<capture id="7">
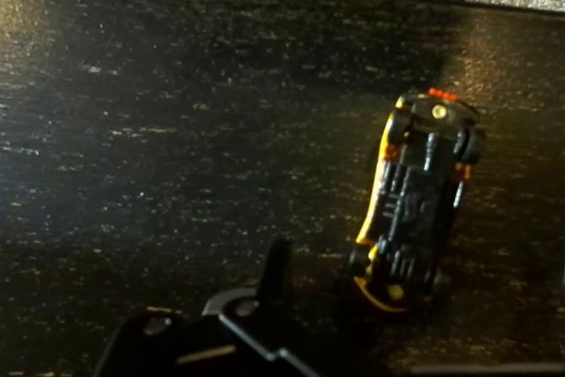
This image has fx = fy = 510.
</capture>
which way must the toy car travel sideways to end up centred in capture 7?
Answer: left
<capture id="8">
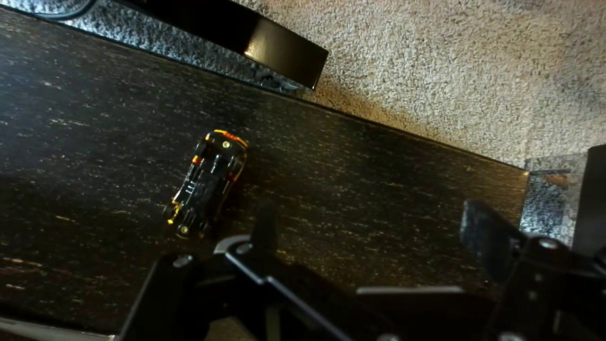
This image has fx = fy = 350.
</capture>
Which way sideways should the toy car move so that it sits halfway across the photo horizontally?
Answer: right
